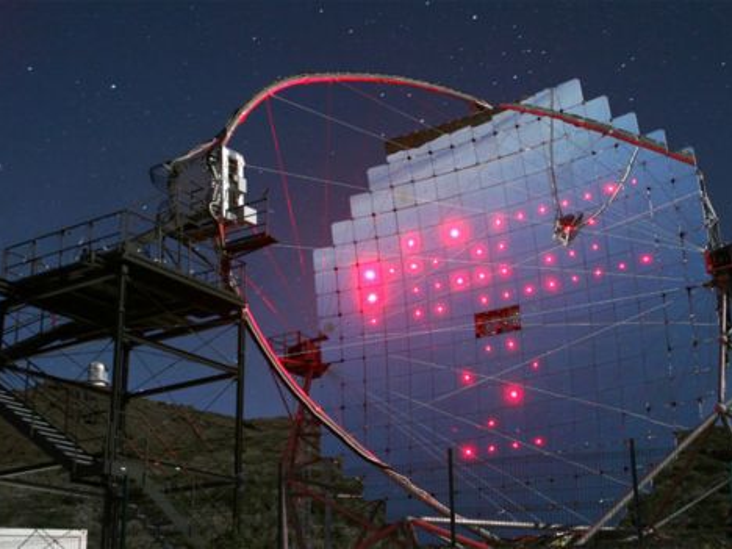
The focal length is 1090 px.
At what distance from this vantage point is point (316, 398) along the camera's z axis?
3616 cm

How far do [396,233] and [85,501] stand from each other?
118ft

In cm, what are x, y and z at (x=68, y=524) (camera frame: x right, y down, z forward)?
(-1542, 1296, 5698)

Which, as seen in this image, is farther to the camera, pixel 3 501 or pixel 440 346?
pixel 3 501

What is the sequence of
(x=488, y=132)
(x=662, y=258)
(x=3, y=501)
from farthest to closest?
(x=3, y=501)
(x=488, y=132)
(x=662, y=258)

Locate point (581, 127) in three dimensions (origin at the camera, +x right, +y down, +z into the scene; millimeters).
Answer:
(6485, -4434, 32686)

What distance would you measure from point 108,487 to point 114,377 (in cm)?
296

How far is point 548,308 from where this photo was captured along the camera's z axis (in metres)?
32.2

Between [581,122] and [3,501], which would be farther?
[3,501]

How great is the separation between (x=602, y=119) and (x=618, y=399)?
8.28 m

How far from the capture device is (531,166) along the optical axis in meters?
33.9

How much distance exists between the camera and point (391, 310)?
3558 centimetres

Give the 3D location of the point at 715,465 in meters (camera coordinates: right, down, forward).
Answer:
(21.10, 11.52, 65.18)

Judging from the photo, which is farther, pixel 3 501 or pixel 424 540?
pixel 3 501

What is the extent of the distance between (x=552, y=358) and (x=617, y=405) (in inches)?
106

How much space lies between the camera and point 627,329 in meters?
30.4

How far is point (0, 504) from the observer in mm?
60097

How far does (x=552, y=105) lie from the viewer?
110 feet

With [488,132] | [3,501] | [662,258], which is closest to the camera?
[662,258]

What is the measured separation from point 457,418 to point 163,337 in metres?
9.87

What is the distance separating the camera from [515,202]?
34.0m

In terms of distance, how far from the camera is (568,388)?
3097 centimetres

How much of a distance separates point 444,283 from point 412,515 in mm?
7330
